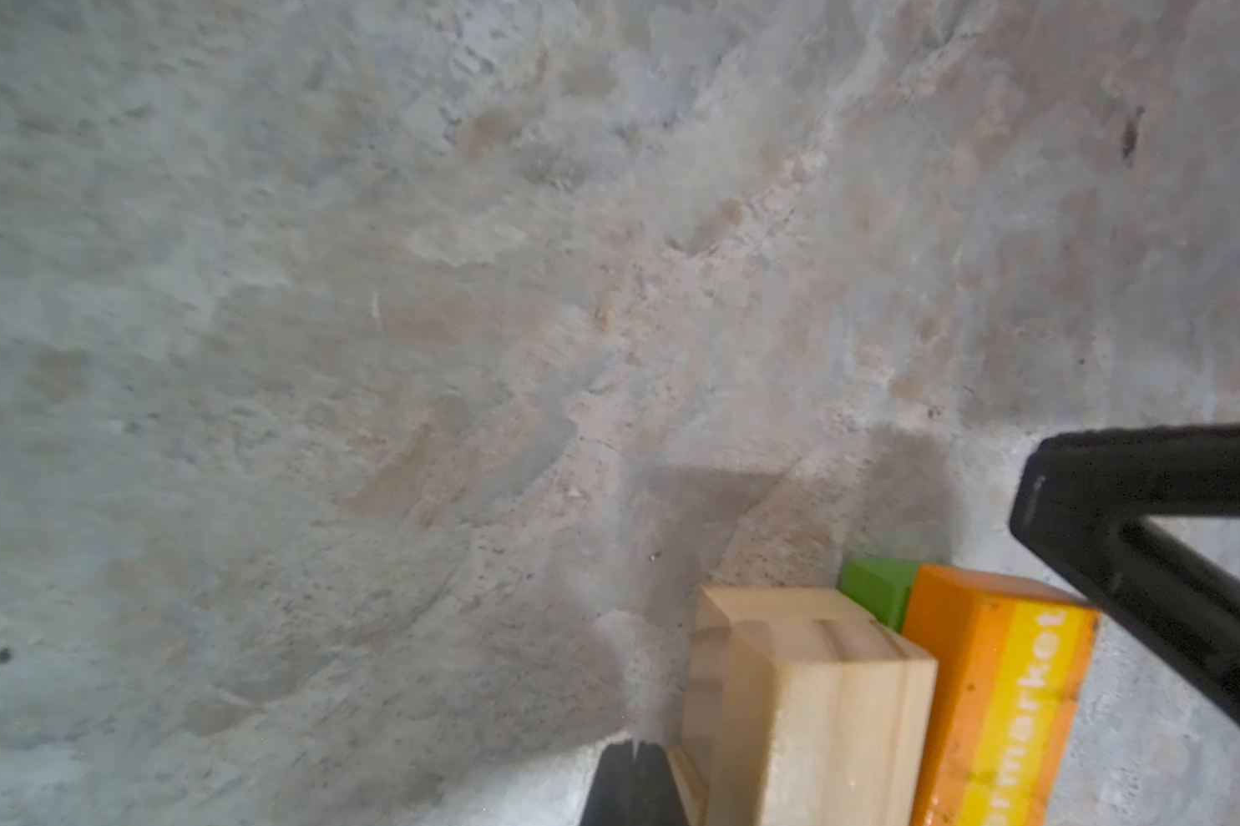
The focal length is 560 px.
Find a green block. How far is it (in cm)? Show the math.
Location: (878, 586)
Opposite edges: (839, 576), (908, 597)
Size in the image = √((908 − 839)² + (597 − 576)²) = 72 px
Real size ≈ 1.4 cm
Distance from the camera = focal length × real size / size in the image = 560 × 1.4 / 72 = 10.9 cm
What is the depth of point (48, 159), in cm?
7.1
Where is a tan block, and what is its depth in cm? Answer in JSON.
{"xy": [808, 742], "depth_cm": 8.3}
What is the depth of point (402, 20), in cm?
8.0
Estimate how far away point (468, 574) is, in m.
0.094
